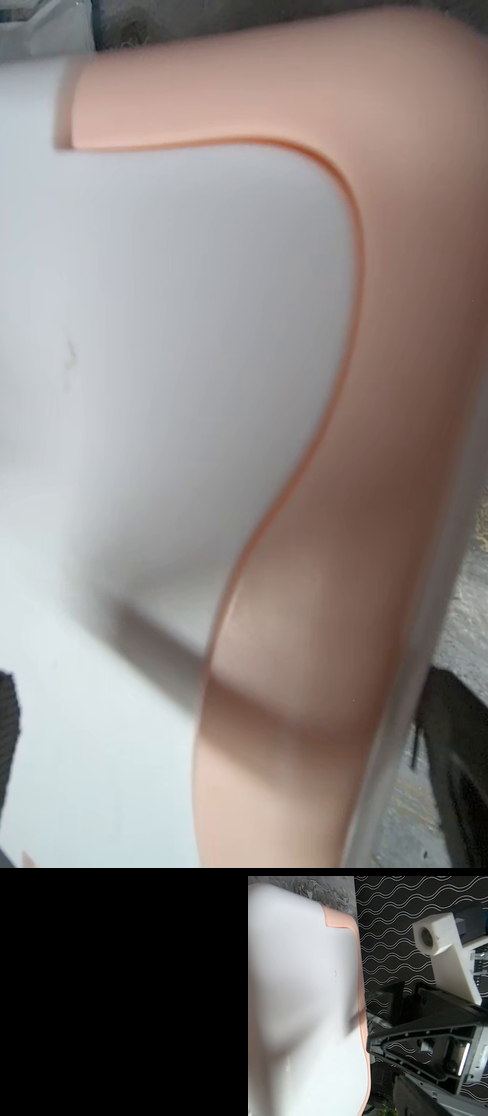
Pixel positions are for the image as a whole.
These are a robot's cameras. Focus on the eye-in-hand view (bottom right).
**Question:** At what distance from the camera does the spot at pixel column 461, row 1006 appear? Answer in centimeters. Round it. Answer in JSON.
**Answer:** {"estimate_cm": 19}

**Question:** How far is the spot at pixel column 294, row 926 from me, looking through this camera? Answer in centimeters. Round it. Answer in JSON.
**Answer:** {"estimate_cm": 9}

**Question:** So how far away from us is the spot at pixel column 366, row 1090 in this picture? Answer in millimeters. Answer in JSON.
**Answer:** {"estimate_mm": 208}

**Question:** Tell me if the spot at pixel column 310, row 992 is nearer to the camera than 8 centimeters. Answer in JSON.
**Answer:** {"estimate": false}

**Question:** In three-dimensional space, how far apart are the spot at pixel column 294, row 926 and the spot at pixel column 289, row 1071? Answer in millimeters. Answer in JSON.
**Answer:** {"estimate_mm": 81}

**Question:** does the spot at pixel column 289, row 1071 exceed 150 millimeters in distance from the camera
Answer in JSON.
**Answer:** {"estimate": false}

